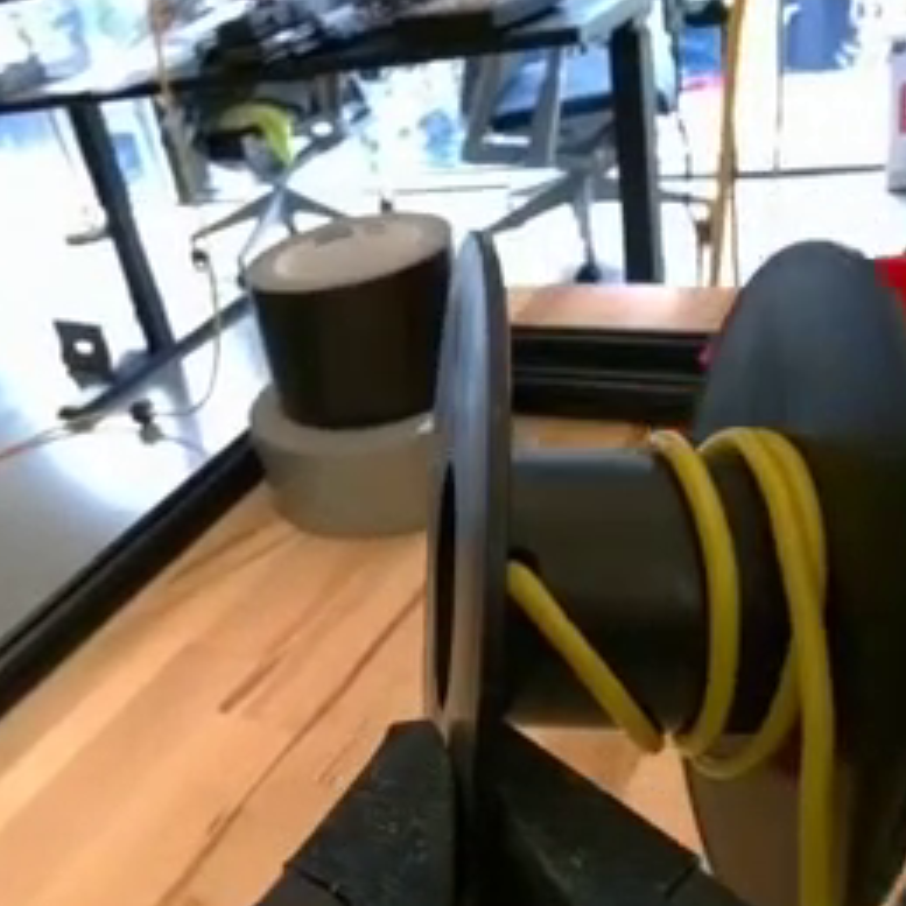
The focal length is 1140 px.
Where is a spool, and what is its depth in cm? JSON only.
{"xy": [351, 285], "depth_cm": 51.3}
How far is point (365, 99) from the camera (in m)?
3.078
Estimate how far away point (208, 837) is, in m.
0.421
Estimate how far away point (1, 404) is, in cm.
297.4
